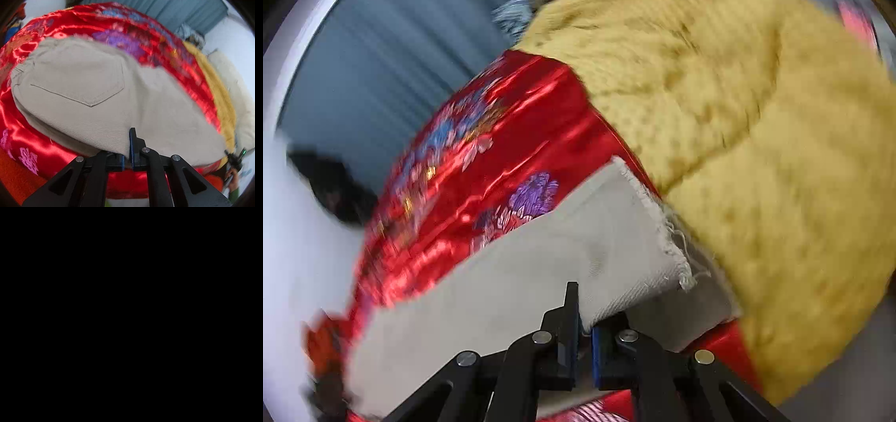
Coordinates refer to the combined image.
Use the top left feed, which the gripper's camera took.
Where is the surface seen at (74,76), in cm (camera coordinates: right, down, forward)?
(-7.8, -4.3, 12.9)

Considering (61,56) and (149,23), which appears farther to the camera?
(149,23)

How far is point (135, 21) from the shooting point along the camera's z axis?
515 mm

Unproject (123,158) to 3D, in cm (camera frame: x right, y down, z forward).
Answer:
(-0.2, 4.7, 7.8)

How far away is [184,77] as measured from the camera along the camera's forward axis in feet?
1.351

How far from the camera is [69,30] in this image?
20.6 cm

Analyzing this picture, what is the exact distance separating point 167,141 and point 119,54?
0.216 meters

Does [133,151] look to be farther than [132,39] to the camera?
No

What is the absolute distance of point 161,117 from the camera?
179 mm

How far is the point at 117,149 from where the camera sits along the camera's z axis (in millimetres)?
82

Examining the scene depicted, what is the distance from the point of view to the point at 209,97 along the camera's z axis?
0.543 meters

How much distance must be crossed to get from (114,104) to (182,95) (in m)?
0.236

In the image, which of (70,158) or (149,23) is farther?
(149,23)

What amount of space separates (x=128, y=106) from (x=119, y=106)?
0.016 metres

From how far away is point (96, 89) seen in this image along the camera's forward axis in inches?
5.32

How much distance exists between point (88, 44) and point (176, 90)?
0.269 m

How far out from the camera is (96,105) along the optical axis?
120 millimetres
